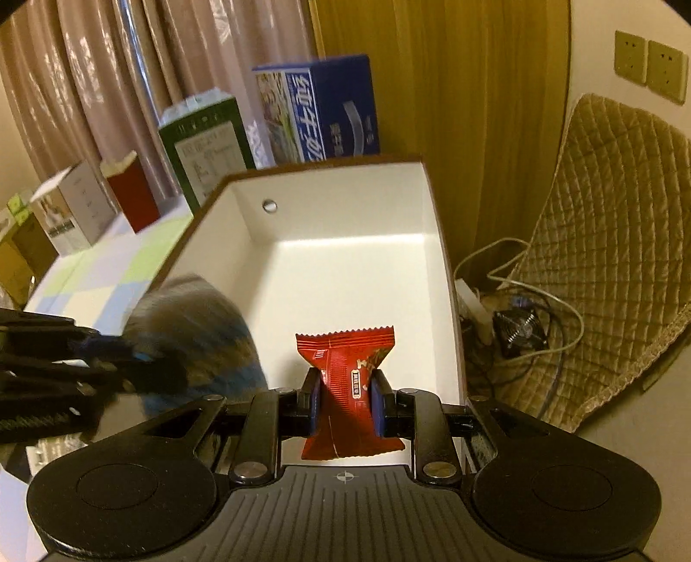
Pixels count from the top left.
Depth reading at the red packet at (345,380)?
Answer:
12.8 cm
How much is the distance from the red packet at (345,380) to the spot at pixel (90,272)?
Answer:
64.6 cm
Which lies at a shorter distance from the camera: the spot at pixel (74,241) or the spot at pixel (112,134)?
Answer:
the spot at pixel (74,241)
distance camera the spot at pixel (90,272)
Answer:
50.6 cm
The spot at pixel (216,269) is further than the spot at pixel (349,435) by how much?
Answer:
23.0 cm
the camera and the spot at pixel (302,432) more than 20 cm apart? (Y/N)
Answer:
N
what depth is the spot at pixel (251,136) at
Answer:
123.8 cm
